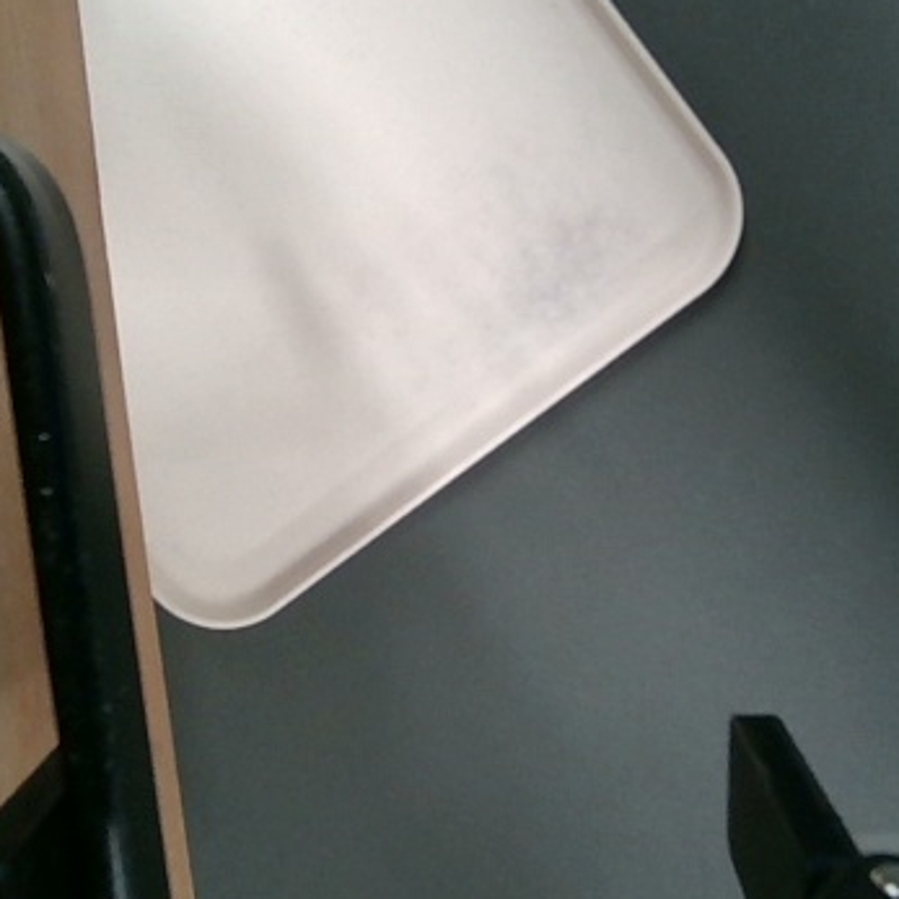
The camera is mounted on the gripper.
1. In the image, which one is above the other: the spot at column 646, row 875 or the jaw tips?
The jaw tips
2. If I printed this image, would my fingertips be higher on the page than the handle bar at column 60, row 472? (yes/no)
No
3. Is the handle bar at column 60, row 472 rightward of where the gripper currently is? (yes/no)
No
